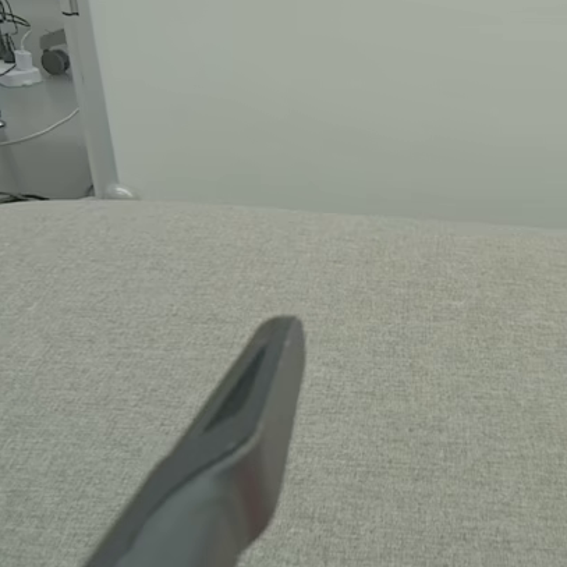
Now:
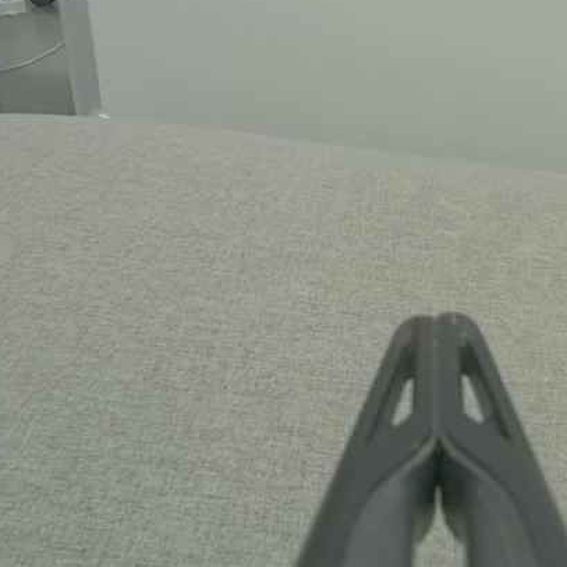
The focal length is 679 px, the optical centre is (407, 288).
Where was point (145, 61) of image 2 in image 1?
[158, 136]
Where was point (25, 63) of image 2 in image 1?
[42, 131]
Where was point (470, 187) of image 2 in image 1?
[474, 253]
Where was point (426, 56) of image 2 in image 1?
[428, 117]
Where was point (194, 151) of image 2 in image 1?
[209, 232]
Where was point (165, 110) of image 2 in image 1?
[178, 181]
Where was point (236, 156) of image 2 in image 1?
[249, 235]
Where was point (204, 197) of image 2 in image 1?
[220, 280]
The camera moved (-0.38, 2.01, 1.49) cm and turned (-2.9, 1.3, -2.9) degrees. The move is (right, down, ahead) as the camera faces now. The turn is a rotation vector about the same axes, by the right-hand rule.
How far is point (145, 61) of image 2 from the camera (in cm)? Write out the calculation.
In image 1: (158, 136)
Lens distortion: small
Without the rotation = (158, 136) rotated by (2.9, -1.3, 2.9) degrees = (146, 85)
Parallax in y = 85 - 61 = 24 px
Pixels from centre = 85 - 288 = -203 px
Depth = (focal length × move down - pixels from centre × move ahead) / parallax = (679 × 2.01 - (-203) × 1.49) / 24 = (1364.79 - (-302.47)) / 24 = 1667.26 / 24 = 69.5 cm
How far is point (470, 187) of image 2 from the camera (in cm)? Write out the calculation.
In image 1: (474, 253)
Lens distortion: small
Without the rotation = (474, 253) rotated by (2.9, -1.3, 2.9) degrees = (461, 222)
Parallax in y = 222 - 187 = 35 px
Pixels from centre = 222 - 288 = -66 px
Depth = (focal length × move down - pixels from centre × move ahead) / parallax = (679 × 2.01 - (-66) × 1.49) / 35 = (1364.79 - (-98.34)) / 35 = 1463.13 / 35 = 41.8 cm
